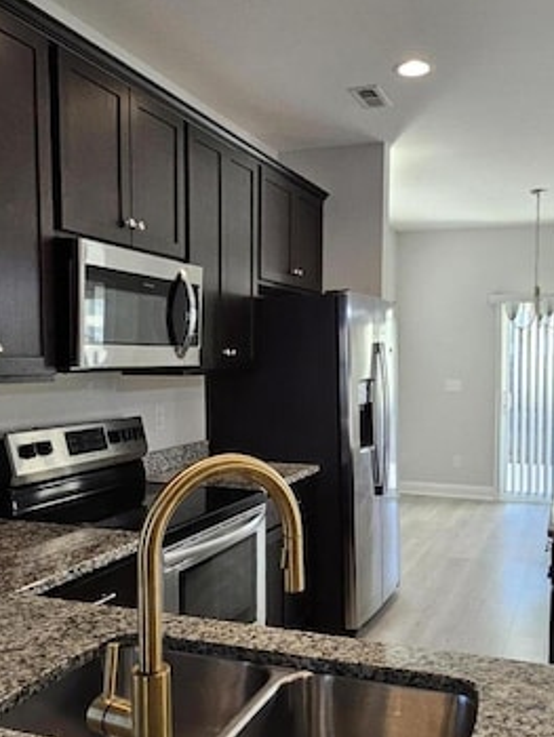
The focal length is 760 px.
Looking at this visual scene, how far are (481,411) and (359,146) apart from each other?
361cm

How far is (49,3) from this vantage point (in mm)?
2846

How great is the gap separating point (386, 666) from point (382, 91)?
2.95m

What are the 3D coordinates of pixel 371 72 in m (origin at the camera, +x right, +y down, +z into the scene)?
(0.41, -1.23, 3.29)

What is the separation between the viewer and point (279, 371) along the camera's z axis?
3.68m

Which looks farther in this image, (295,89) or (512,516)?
(512,516)

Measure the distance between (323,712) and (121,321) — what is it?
173cm

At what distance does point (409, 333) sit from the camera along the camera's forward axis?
750cm

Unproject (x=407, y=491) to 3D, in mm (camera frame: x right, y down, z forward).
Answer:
(1315, 1240, 7400)

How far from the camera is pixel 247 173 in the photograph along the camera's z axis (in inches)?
141

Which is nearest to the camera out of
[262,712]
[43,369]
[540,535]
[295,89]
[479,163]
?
[262,712]

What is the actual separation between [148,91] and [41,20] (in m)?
0.55

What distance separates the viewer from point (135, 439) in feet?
10.5

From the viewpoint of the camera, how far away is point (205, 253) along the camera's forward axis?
325cm

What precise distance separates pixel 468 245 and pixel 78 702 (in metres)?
6.59

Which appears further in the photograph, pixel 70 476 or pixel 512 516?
pixel 512 516

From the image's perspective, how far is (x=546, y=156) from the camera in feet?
15.1

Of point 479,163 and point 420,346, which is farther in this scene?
point 420,346

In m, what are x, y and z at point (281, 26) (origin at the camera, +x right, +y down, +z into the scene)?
(0.03, -1.23, 2.90)

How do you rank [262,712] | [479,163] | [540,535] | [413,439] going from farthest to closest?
[413,439], [540,535], [479,163], [262,712]

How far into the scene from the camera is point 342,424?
3569 millimetres

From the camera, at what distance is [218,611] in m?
2.57

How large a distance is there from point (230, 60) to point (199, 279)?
36.0 inches
